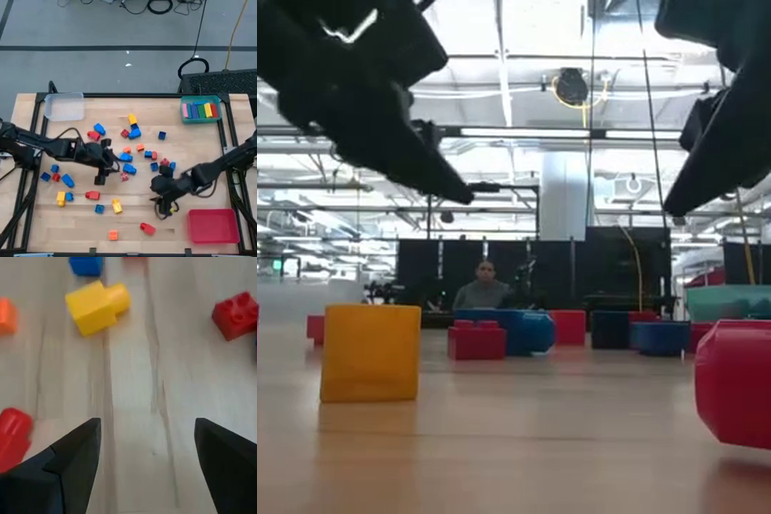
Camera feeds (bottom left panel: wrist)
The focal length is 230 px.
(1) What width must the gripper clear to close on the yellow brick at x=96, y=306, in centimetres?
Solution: 5.9 centimetres.
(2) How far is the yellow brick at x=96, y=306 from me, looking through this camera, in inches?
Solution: 8.3 inches.
